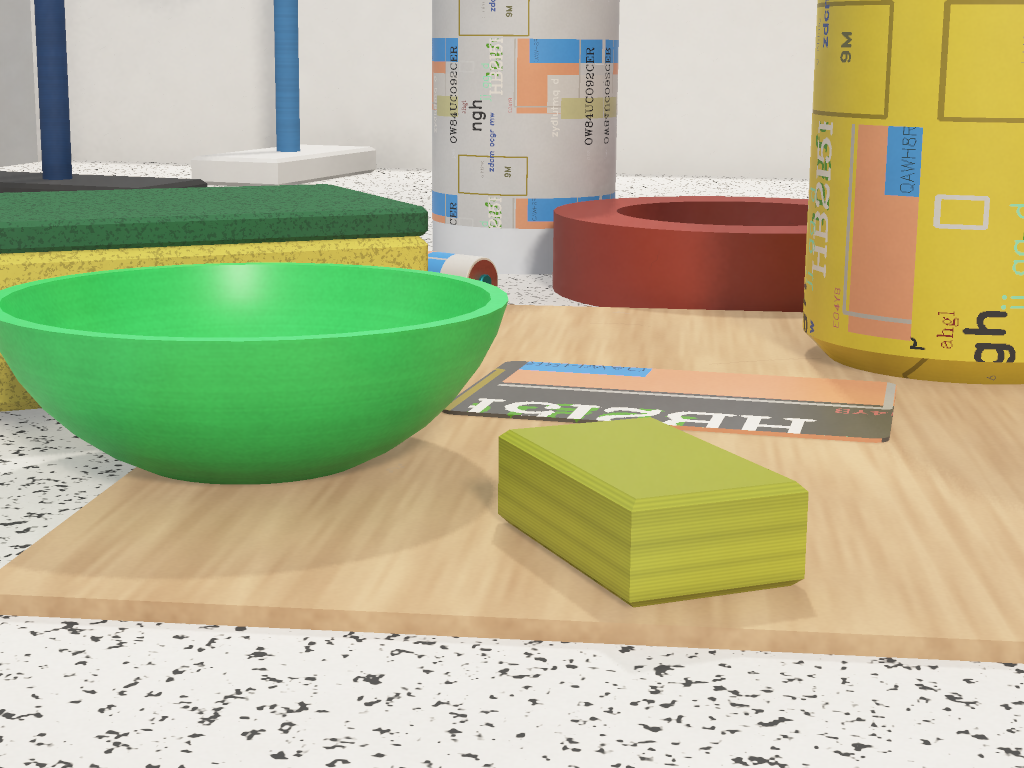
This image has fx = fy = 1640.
Q: Using depth, how far is the block at <653, 510> from the card at <684, 400>? Roughly is fine.
A: 12 centimeters
Q: Determine whether the block at <653, 510> is positioned farther from the camera than the bowl at <251, 382>. (yes/no)
A: no
Q: how far is it the surface at <741, 611> to the bowl at <251, 382>
Roughly is fine.
A: 8 centimeters
Q: Does the surface at <17, 513> appear closer to the camera than the card at <684, 400> in this picture? (yes/no)
A: yes
